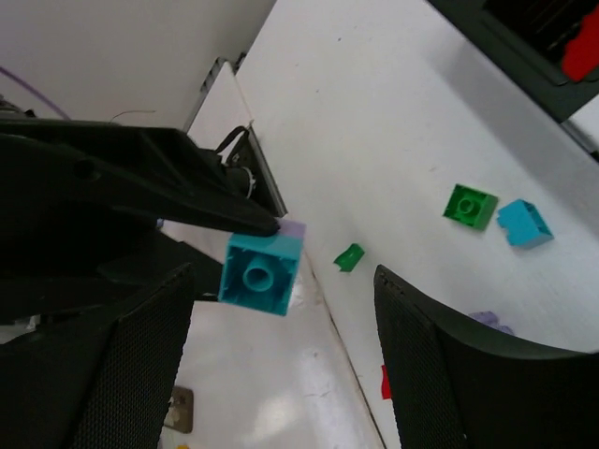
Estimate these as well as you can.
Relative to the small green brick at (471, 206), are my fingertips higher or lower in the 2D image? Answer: Lower
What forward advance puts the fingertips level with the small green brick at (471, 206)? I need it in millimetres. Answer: Around 138 mm
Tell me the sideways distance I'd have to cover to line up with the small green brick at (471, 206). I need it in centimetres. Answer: Right by 16 cm
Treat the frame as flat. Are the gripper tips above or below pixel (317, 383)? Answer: Above
